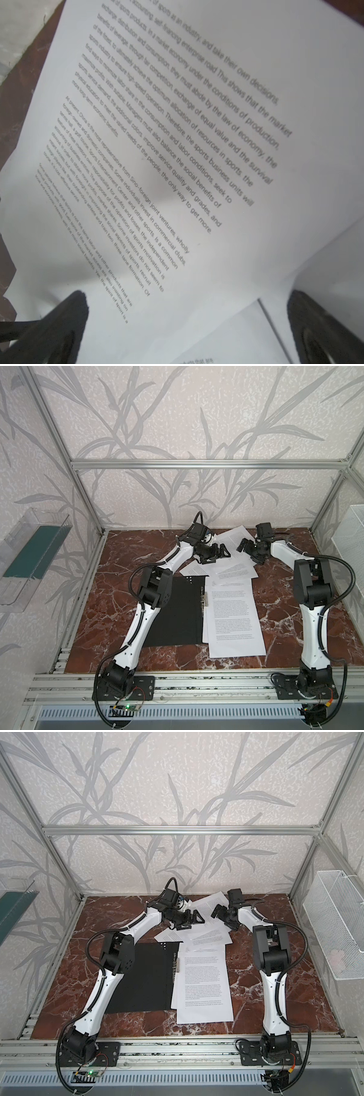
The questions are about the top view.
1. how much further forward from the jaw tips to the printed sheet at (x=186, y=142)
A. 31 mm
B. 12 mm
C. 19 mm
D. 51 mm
D
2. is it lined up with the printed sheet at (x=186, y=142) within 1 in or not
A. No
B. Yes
A
